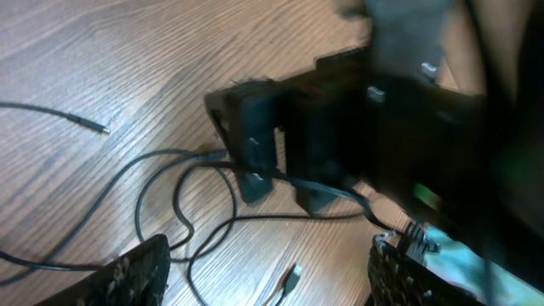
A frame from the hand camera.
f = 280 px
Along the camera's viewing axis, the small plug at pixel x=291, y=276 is 0.407m out.
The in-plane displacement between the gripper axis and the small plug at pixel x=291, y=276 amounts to 0.029m right and 0.271m down.
